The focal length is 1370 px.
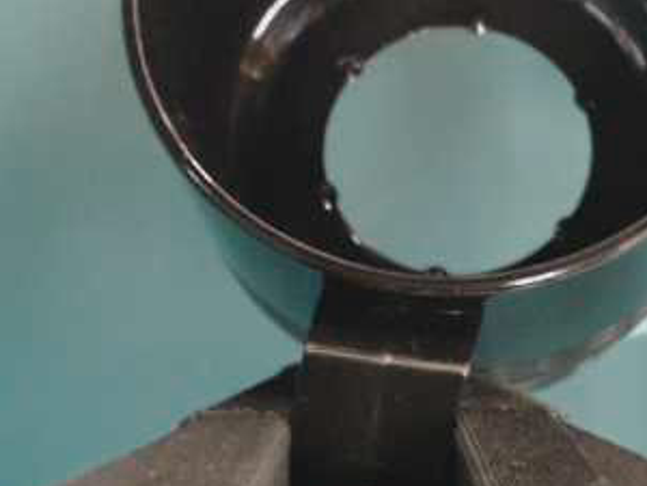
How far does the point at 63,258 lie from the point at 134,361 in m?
0.029

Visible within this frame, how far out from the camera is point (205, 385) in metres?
0.260

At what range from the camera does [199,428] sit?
13.4 cm

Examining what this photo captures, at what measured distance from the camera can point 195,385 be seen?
0.260 meters

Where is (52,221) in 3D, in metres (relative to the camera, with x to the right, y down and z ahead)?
(-0.055, -0.004, 0.282)

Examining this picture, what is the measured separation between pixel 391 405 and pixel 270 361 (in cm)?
12.5

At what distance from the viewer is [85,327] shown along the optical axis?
0.270 m

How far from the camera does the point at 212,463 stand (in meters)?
0.124

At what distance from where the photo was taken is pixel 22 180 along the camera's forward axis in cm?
28.8

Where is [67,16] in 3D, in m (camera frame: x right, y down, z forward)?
(-0.056, -0.049, 0.307)

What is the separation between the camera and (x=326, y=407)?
5.42 inches

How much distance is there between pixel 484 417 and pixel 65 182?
166 mm

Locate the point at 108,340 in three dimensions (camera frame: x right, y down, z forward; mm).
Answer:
(-42, 19, 268)

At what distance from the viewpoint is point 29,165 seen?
0.951 ft

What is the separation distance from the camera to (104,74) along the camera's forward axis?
0.978 feet
